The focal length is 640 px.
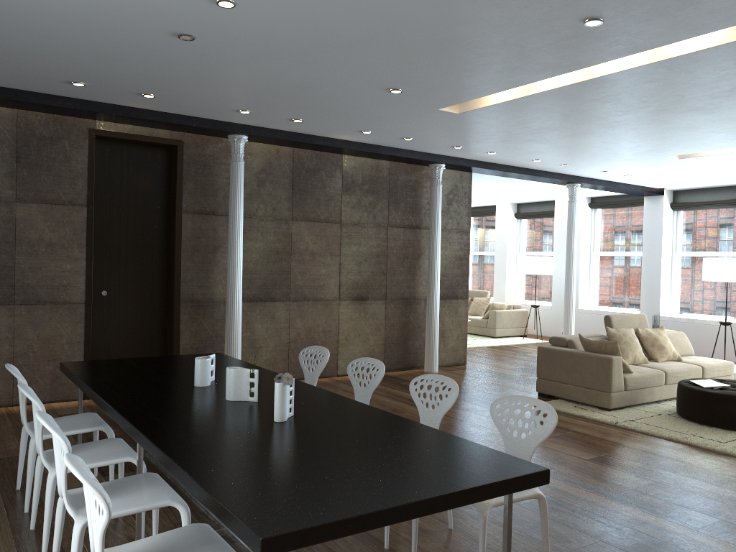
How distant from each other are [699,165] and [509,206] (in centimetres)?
605

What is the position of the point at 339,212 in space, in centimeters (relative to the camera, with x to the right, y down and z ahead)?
(-37, -83, 828)

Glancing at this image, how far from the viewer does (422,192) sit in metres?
9.05

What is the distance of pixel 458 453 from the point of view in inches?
102

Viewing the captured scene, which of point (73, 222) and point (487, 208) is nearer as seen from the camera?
point (73, 222)

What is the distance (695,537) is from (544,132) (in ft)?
15.2

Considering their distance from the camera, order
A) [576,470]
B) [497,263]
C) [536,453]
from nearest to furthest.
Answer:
[576,470] < [536,453] < [497,263]

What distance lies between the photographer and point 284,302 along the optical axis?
7.88 metres

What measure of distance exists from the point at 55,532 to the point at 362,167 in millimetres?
6303

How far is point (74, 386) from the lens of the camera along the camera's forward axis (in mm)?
6551

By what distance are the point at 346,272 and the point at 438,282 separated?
4.44 ft

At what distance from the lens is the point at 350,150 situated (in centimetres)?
793

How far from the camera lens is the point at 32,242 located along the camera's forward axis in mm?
6295

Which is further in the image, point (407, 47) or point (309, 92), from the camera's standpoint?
point (309, 92)

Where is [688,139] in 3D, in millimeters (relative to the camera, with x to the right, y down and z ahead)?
(3620, -1548, 7206)

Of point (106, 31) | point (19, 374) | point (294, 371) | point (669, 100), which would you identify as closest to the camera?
point (19, 374)

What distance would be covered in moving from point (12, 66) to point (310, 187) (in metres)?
3.65

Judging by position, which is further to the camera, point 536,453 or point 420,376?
point 536,453

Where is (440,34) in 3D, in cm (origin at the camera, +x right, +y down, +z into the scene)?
(48, -157, 415)

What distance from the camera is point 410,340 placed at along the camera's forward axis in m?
9.00

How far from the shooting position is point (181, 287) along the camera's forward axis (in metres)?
7.14

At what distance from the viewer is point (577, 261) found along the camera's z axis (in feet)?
43.5

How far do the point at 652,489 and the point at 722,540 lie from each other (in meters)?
0.81
